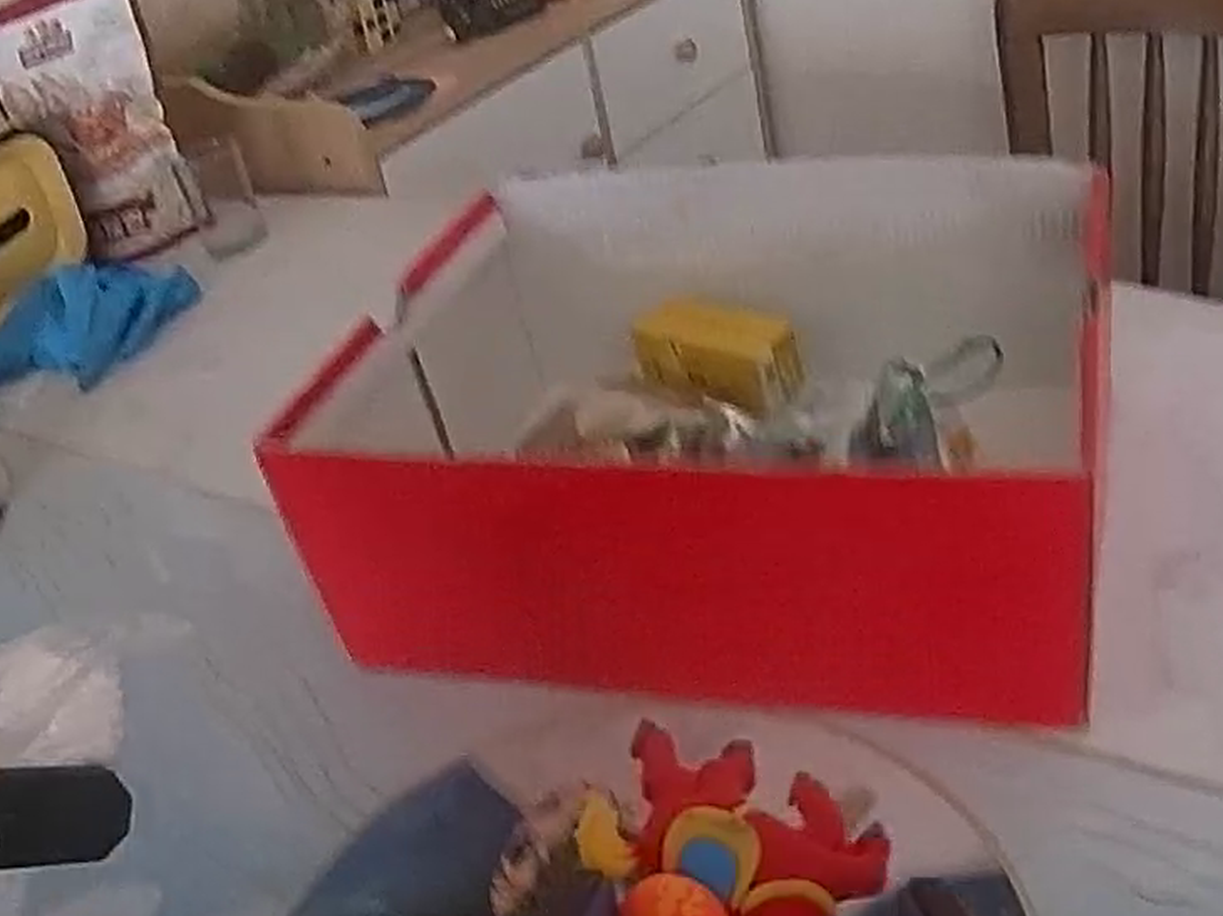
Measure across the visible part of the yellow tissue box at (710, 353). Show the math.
Real size ≈ 7.7 cm
Opposite edges: (633, 339), (802, 371)
Apparent size = sqrt((802 - 633)^2 + (371 - 339)^2) = 172 px
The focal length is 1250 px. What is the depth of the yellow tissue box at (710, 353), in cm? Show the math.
Depth = focal length * real size / apparent size = 1250 * 7.7 / 172 = 56.0 cm
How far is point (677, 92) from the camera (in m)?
1.22
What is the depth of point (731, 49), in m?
1.28
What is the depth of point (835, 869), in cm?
14.8
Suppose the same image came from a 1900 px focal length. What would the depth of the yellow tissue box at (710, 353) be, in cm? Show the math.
Depth = focal length * real size / apparent size = 1900 * 7.7 / 172 = 85.1 cm
